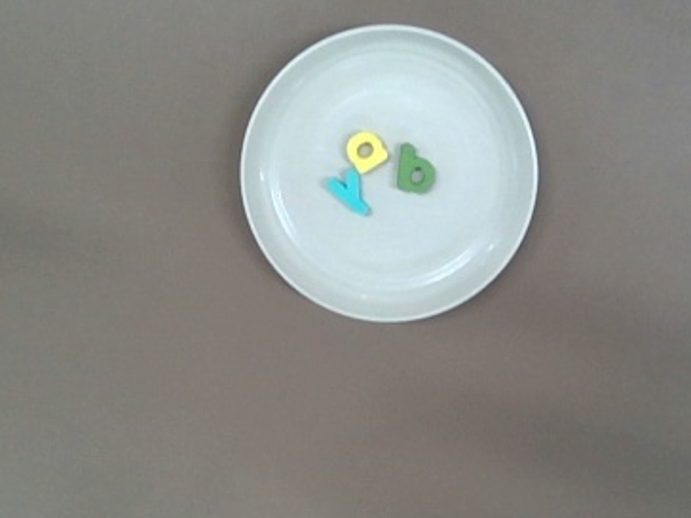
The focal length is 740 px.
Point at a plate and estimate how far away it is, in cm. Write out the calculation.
Pixel: (342, 264)
Endpoints: (240, 173), (538, 173)
Size in the image = 538 - 240 = 298 px
Actual size ≈ 19.8 cm
Distance = focal length * actual size / size in the image = 740 * 19.8 / 298 = 49.2 cm
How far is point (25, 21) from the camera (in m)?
0.49
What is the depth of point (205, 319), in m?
0.55
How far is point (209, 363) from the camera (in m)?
0.56
